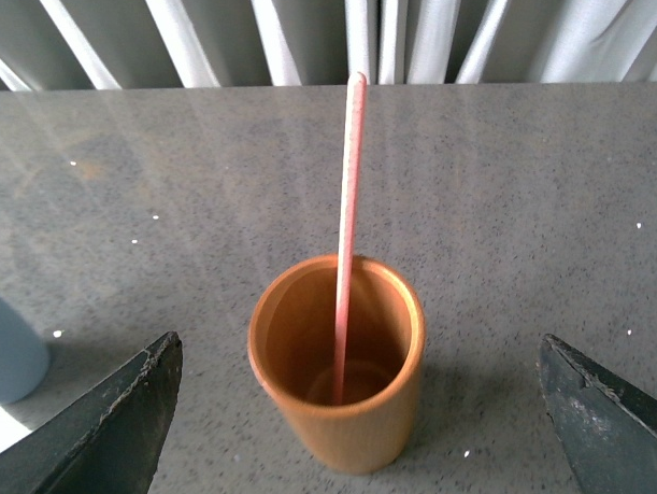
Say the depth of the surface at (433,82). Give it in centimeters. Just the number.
51
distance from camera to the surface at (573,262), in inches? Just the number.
14
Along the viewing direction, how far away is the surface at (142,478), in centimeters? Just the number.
8
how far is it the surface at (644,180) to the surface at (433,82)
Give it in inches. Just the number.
10
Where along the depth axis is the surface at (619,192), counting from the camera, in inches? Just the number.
15
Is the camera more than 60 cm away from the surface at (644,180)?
no
